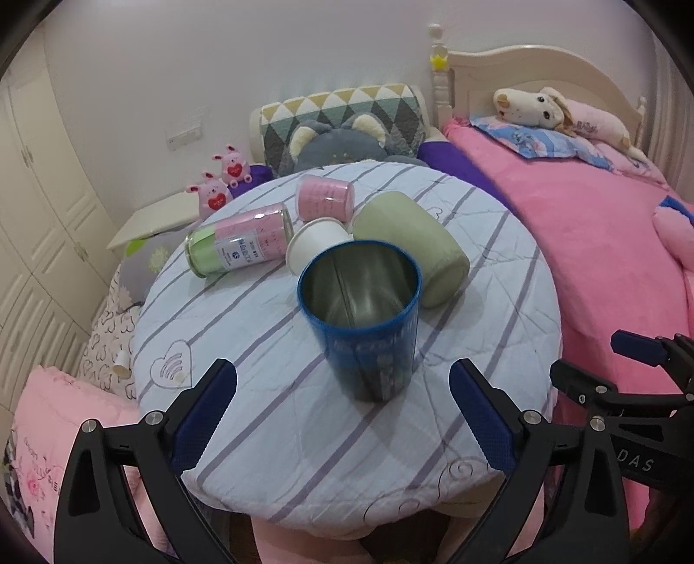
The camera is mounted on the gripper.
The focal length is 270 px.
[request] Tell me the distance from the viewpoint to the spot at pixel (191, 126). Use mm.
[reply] Somewhere near 1055 millimeters.
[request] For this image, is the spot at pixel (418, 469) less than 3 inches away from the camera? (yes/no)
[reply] No
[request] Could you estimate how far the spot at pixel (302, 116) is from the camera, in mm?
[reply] 924 millimeters.
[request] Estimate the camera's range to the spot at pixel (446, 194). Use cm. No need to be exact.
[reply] Its depth is about 37 centimeters.
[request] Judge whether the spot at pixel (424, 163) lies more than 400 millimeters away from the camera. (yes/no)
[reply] Yes
